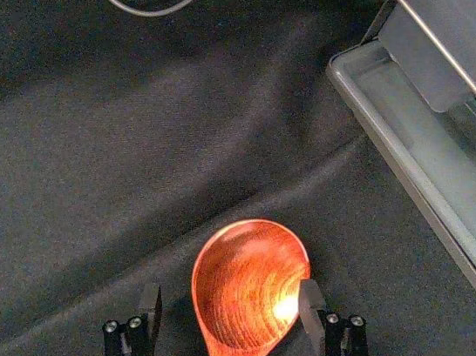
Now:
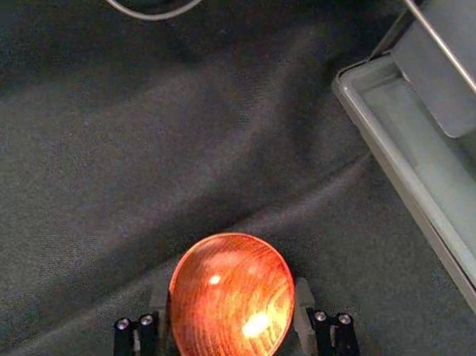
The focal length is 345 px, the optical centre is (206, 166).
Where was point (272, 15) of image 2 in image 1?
[266, 7]
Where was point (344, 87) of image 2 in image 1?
[337, 72]
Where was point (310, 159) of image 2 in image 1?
[307, 142]
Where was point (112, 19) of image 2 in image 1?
[114, 18]
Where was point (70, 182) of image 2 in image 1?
[79, 171]
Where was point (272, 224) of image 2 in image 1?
[271, 203]
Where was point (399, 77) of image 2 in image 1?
[389, 60]
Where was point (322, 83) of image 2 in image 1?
[316, 70]
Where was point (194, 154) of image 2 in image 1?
[196, 141]
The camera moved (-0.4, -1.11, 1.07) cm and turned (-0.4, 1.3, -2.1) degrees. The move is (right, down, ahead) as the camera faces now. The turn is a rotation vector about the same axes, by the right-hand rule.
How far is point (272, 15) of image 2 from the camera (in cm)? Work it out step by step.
In image 1: (266, 7)
Lens distortion: small
Without the rotation = (266, 7) rotated by (0.4, -1.3, 2.1) degrees = (264, 7)
Parallax in x = 264 − 272 = -8 px, too small to triangulate
Estimated depth ≈ 25.1 cm
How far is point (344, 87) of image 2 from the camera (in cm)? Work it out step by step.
In image 1: (337, 72)
Lens distortion: small
Without the rotation = (337, 72) rotated by (0.4, -1.3, 2.1) degrees = (332, 75)
Parallax in x = 332 − 344 = -12 px
Pixels from centre = 332 − 206 = 126 px
Depth = (focal length × move right − pixels from centre × move ahead) ÷ parallax = (345 × (-0.4) − 126 × 1.07) ÷ (-12) = (-138 − 134.82) ÷ (-12) = -272.82 ÷ (-12) = 22.7 cm
